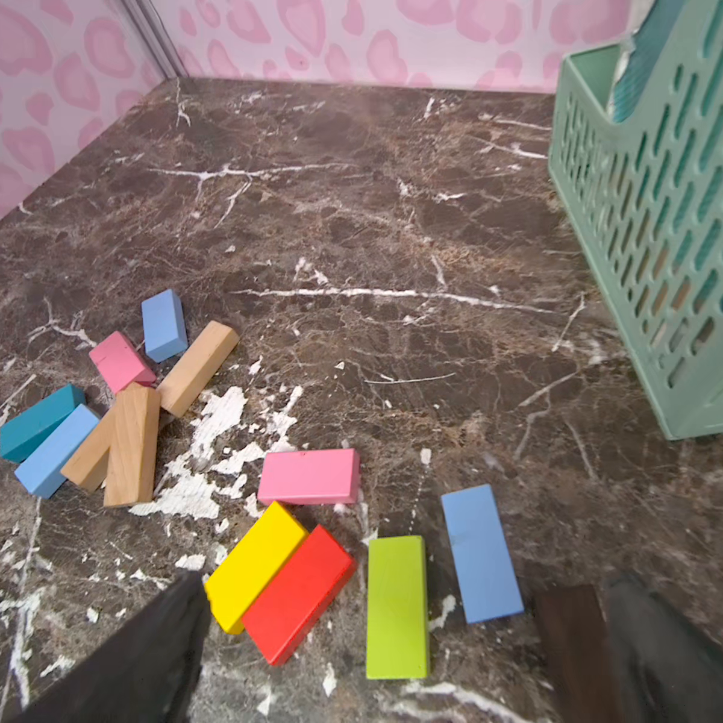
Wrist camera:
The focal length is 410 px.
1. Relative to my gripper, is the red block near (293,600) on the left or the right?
The red block near (293,600)? left.
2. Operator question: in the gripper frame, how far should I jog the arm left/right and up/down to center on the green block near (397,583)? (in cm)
Aligning the claw with the green block near (397,583) in the gripper's own frame takes 0.4 cm to the left and 10.5 cm down.
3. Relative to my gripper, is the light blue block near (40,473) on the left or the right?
The light blue block near (40,473)? left.
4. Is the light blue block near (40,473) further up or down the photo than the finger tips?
The light blue block near (40,473) is further up in the photo.
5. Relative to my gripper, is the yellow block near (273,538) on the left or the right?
The yellow block near (273,538)? left.
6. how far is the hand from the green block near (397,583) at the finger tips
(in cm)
That's about 13.3 cm.
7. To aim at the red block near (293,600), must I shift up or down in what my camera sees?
Down, toward the red block near (293,600).
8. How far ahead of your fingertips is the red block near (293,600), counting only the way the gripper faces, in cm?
Estimated 8.0 cm.
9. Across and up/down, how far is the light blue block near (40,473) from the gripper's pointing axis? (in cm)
It's 26.4 cm to the left and 10.9 cm down in the gripper's frame.
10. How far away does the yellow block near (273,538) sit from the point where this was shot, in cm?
Roughly 23.9 cm.
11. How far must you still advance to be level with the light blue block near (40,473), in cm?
16.4 cm along the approach axis.
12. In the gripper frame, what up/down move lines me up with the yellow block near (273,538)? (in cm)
In the gripper's frame, the vertical correction needed to align with the yellow block near (273,538) is 10.5 cm down.
